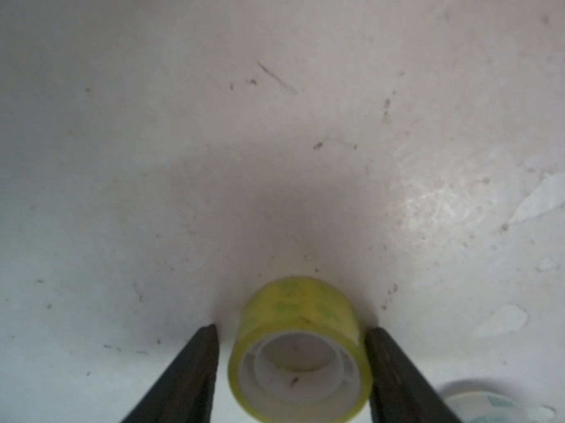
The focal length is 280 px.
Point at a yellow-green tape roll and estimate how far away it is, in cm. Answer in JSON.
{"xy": [299, 375], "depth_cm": 9.8}
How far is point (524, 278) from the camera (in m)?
0.086
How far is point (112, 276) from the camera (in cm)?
9.4
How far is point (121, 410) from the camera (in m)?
0.115
